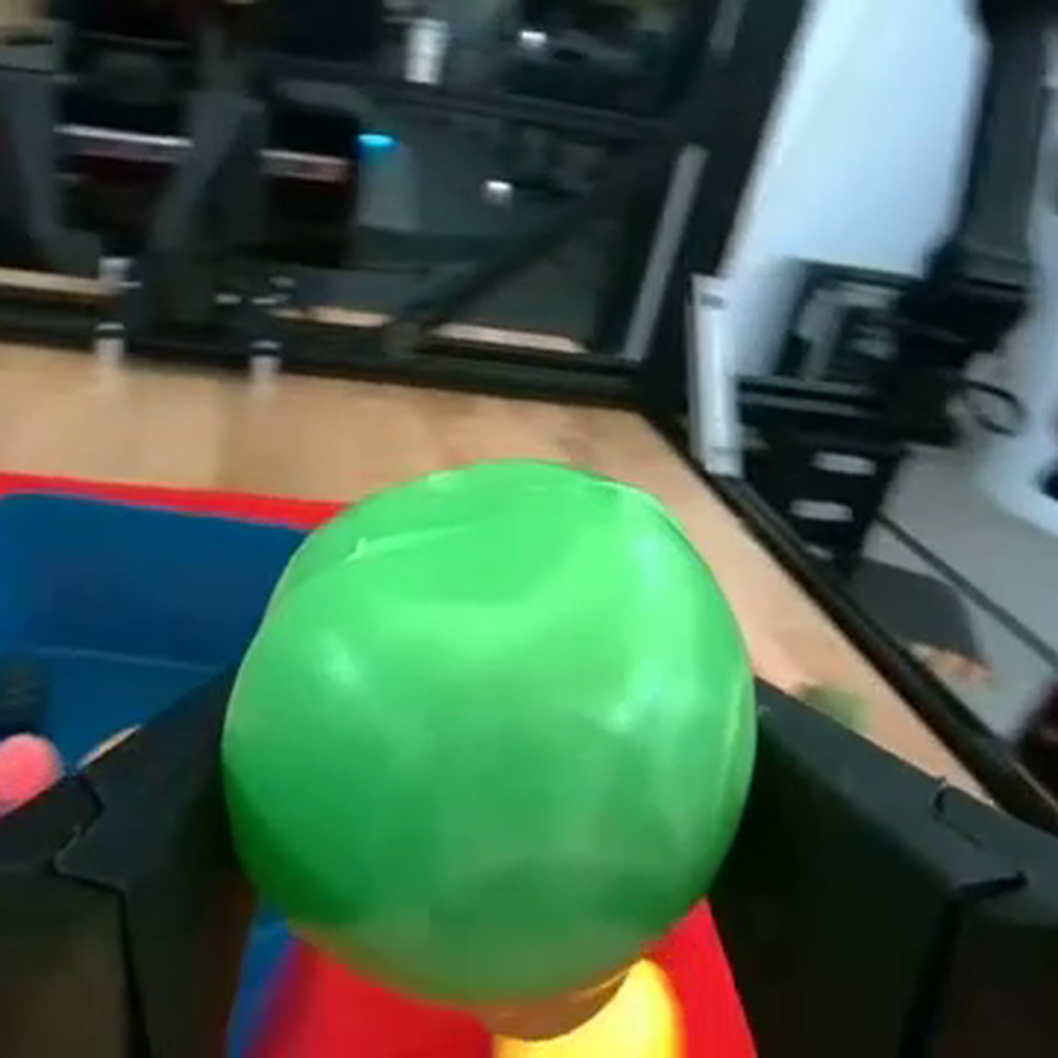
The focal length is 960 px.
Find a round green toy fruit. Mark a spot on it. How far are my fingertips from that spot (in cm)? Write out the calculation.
Where the fingertips would meet: pixel (479, 706), depth ≈ 11.0 cm
Round green toy fruit: pixel (489, 718), depth ≈ 7.0 cm
Forward = object depth - fingertip depth = 7.0 - 11.0 = -4.0 cm
Right of the fingertips ≈ -0.3 cm
Down from the fingertips ≈ -0.6 cm
Distance = √(forward² + right² + down²) = √((-4.0)² + (-0.3)² + (-0.6)²) = 4.1 cm
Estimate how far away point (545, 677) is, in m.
0.071
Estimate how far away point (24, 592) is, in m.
0.359
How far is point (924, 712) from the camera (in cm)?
44.8
